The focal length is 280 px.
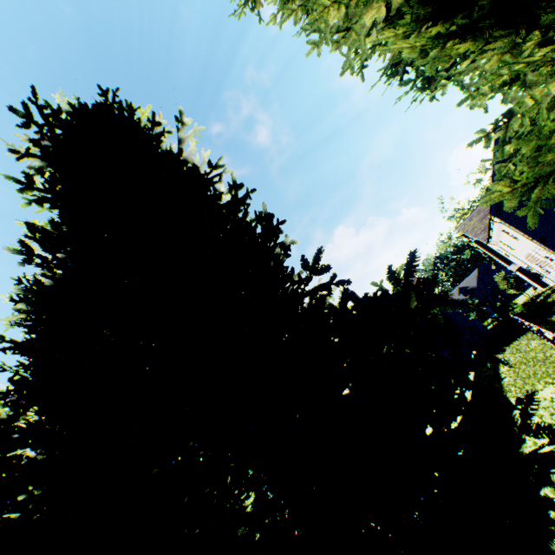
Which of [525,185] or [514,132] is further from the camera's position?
[514,132]

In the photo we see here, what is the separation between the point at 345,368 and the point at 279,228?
2.67 m

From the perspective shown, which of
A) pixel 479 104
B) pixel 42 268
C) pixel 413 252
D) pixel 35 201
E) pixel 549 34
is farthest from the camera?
pixel 42 268

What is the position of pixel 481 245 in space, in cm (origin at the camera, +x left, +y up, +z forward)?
(-2509, 389, 3409)

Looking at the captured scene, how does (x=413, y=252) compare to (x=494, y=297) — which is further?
(x=494, y=297)

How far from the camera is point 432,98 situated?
16.8ft

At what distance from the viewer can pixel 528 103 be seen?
3.50 meters

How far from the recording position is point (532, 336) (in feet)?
48.9

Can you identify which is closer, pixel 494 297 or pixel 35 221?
pixel 35 221

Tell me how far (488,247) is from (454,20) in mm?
37961

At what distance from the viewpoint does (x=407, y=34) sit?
3828 millimetres

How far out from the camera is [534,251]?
74.3ft

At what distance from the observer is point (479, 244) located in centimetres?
3425

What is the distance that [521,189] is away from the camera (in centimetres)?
346

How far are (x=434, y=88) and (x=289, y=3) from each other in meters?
4.09

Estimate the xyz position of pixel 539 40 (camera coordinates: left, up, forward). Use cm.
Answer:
(-281, 254, 297)

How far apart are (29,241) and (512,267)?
41344 millimetres

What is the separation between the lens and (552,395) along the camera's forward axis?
7469mm

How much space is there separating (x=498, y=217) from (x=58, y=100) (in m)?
27.1

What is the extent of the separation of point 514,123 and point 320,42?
10.9 ft

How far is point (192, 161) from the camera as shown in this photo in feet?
20.9

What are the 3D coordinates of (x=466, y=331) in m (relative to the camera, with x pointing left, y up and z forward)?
(-17.22, -4.93, 25.22)

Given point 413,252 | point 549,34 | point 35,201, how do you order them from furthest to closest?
1. point 35,201
2. point 549,34
3. point 413,252
